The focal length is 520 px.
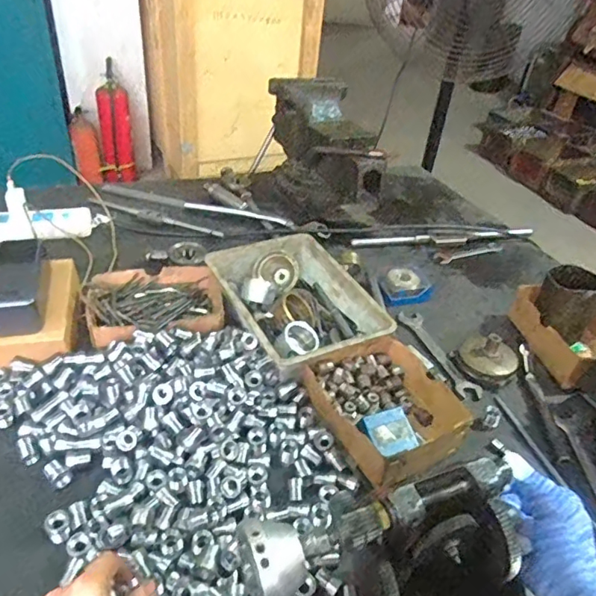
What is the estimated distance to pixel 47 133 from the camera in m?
2.122

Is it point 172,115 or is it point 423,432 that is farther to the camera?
point 172,115

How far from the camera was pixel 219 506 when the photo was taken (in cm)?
49.6

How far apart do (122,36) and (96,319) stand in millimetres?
1875

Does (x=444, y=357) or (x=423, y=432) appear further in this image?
(x=444, y=357)

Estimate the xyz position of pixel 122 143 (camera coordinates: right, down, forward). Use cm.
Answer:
(-77.9, -68.7, 229.3)

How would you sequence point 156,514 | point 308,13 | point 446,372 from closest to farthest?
1. point 156,514
2. point 446,372
3. point 308,13

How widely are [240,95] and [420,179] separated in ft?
3.721

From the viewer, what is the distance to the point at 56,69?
2.074 metres

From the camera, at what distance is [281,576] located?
0.956 ft

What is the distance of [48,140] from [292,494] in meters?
2.093

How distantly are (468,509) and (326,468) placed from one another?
19.3 cm

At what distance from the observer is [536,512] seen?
17.14 inches

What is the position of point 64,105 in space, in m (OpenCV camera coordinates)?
(-0.965, -0.796, 2.141)

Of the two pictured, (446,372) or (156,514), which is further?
(446,372)

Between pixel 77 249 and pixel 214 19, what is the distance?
141.3 centimetres

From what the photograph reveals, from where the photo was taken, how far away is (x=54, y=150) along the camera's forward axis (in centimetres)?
215.7

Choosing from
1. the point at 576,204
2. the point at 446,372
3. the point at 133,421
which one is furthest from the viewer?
the point at 576,204

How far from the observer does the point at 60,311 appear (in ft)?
2.142

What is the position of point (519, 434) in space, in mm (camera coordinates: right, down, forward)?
(266, 164, 622)

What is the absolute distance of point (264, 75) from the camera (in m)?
2.088

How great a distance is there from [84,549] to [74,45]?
2.144m

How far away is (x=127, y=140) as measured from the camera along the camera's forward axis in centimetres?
230.5
